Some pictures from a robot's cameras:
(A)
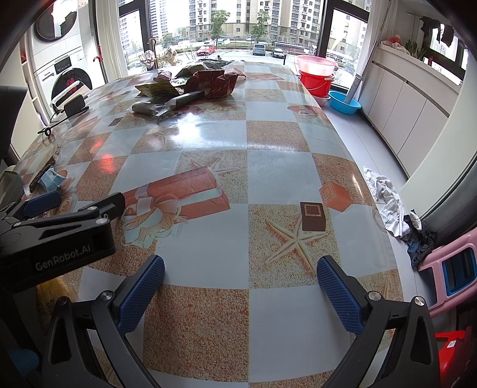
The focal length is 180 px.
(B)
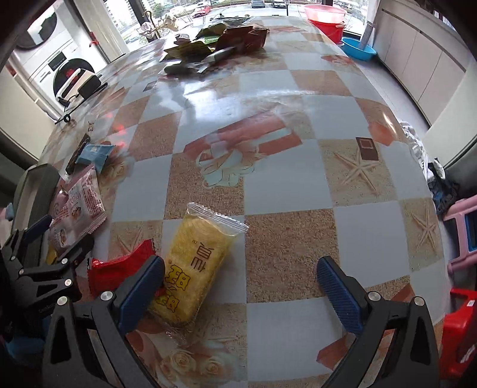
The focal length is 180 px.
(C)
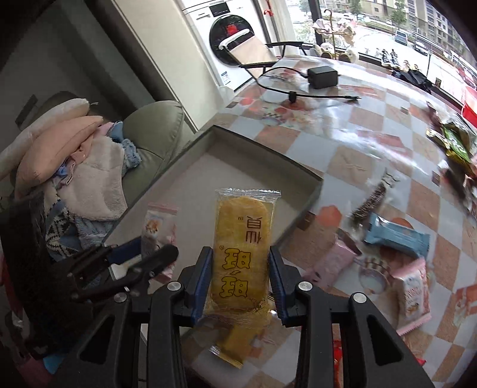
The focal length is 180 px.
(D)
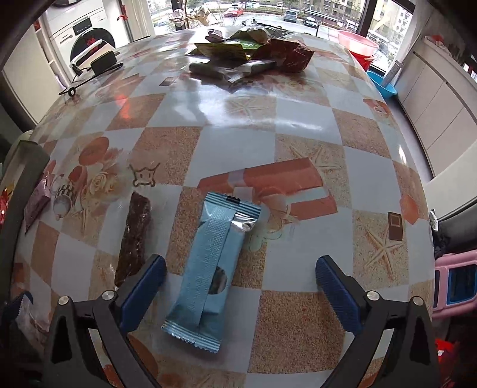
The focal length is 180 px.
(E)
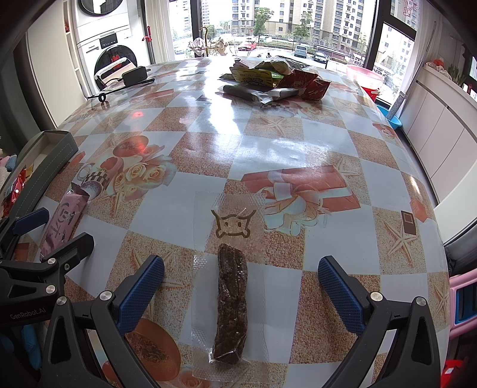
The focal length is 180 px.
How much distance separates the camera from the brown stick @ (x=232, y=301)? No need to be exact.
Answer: ~9 cm
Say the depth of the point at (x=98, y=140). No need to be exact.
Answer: ~20 cm
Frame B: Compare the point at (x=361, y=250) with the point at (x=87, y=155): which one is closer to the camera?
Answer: The point at (x=361, y=250)
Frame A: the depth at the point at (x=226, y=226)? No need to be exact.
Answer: ~13 cm
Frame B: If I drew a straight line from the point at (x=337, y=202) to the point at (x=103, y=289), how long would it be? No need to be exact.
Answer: ~20 cm
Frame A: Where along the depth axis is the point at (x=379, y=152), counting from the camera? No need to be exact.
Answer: ~108 cm
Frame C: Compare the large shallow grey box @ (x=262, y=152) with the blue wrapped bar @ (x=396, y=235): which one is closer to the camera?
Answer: The blue wrapped bar
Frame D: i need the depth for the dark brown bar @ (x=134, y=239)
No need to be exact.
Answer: ~11 cm
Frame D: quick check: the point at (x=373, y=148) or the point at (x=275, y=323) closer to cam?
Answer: The point at (x=275, y=323)
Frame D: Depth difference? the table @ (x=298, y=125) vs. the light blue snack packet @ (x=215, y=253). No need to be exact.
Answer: ~6 cm
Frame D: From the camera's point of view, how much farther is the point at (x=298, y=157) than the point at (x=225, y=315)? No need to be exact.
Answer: ~4 cm
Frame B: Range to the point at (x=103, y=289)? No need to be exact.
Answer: ~11 cm
